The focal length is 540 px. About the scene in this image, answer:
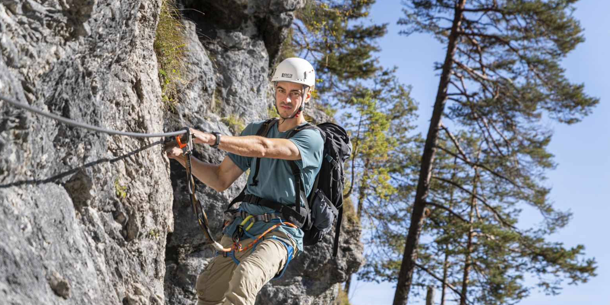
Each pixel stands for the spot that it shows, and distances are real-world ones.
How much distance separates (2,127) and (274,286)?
22.6 feet

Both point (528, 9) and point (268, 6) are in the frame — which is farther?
point (528, 9)

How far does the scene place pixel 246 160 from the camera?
4911mm

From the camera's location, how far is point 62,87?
3485 millimetres

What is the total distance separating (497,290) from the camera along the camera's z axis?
15379 millimetres

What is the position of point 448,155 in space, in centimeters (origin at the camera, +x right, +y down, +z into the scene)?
(643, 15, 2418)

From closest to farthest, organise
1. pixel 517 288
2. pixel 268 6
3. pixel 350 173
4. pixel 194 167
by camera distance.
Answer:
pixel 194 167, pixel 268 6, pixel 350 173, pixel 517 288

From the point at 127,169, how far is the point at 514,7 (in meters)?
13.0

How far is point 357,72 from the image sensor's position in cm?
1794

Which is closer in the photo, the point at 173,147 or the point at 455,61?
the point at 173,147

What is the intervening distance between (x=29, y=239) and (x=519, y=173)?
14726 millimetres

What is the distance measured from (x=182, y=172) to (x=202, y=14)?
319 cm

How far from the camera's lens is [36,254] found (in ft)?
10.0

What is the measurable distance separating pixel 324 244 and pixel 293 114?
5536 millimetres

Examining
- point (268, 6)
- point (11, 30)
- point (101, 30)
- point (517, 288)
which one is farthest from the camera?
point (517, 288)

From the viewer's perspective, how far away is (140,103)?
4.79m

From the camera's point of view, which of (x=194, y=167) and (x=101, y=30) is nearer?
(x=101, y=30)

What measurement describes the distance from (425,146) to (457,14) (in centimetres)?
389

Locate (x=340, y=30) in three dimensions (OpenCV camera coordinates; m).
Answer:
(0.99, -3.42, 15.16)

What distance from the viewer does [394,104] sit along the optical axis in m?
20.0

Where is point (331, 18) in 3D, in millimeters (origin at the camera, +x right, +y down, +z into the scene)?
(765, -3880, 15614)

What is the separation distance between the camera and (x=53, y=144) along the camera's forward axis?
350 cm

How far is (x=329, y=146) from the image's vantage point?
4.58m
